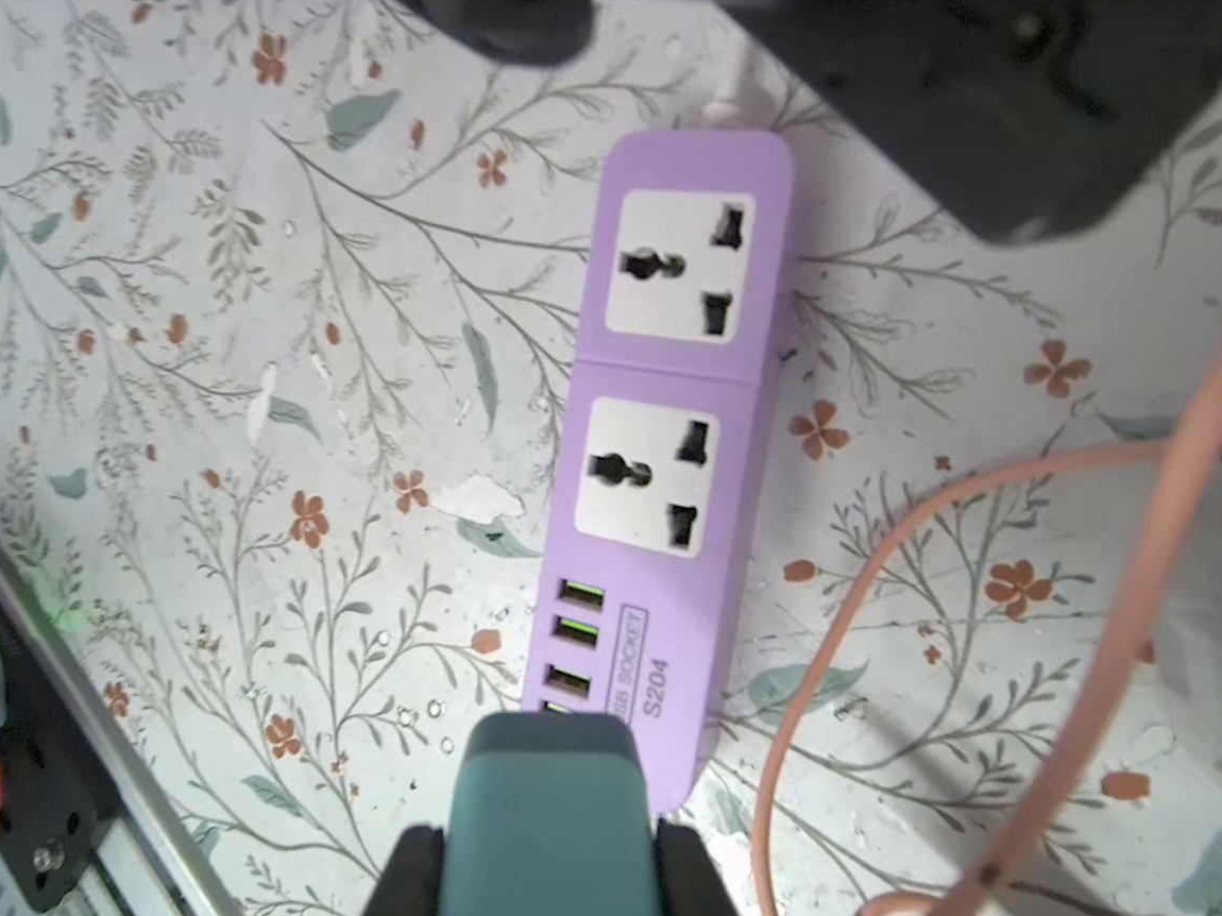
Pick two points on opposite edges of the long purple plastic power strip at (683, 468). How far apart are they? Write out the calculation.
True span ≈ 5.4 cm
Edge pixels: (559, 449), (760, 481)
Apparent span = √((760 - 559)² + (481 - 449)²) = 204 px
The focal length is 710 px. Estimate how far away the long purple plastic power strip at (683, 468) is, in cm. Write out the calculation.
Depth = focal length · true span / apparent span = 710 · 5.4 / 204 = 18.8 cm
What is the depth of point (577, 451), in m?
0.20
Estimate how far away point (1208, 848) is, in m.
0.16
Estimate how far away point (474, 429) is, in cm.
23.7
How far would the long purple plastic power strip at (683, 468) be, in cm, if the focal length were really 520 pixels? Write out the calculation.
Depth = focal length · true span / apparent span = 520 · 5.4 / 204 = 13.8 cm
